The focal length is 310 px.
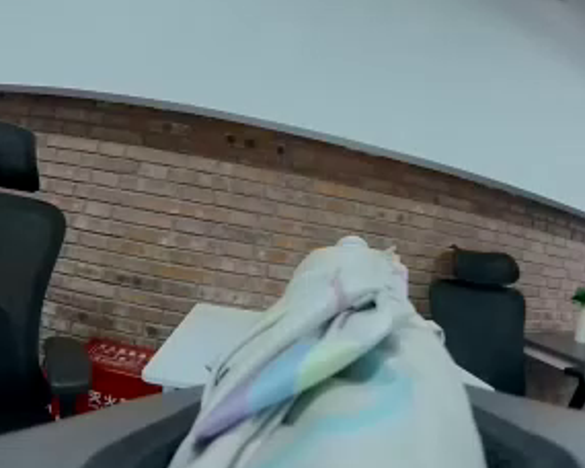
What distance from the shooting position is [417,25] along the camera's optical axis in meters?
1.120

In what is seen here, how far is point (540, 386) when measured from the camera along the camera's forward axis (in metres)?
1.424

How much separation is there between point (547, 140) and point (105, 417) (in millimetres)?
1800

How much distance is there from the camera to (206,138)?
1.164 meters

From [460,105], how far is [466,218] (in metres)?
0.512

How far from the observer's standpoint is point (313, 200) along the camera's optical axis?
3.963ft

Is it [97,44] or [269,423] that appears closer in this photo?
[269,423]

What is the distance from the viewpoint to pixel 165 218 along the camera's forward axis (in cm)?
114.6

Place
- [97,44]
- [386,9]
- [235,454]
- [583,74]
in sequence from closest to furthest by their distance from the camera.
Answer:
[235,454] < [97,44] < [386,9] < [583,74]

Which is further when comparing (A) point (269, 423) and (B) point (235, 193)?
(B) point (235, 193)

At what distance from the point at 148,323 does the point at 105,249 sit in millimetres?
326

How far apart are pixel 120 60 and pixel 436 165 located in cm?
128.2

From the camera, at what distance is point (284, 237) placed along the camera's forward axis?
46.98 inches

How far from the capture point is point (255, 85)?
3.436ft

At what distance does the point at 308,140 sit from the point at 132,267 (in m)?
0.844

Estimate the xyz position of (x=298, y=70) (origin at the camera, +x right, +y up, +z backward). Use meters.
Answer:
(0.014, 0.602, -1.064)

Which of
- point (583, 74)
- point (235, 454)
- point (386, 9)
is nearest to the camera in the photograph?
point (235, 454)

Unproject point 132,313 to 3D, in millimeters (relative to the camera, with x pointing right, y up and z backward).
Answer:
(-619, -303, -1127)

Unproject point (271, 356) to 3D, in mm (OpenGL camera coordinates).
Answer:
(-6, -33, -82)

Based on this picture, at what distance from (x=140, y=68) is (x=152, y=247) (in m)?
0.658

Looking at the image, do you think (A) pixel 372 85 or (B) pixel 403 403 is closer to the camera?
(B) pixel 403 403

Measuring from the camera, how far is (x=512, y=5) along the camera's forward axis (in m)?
1.195

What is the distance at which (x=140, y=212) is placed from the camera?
44.72 inches
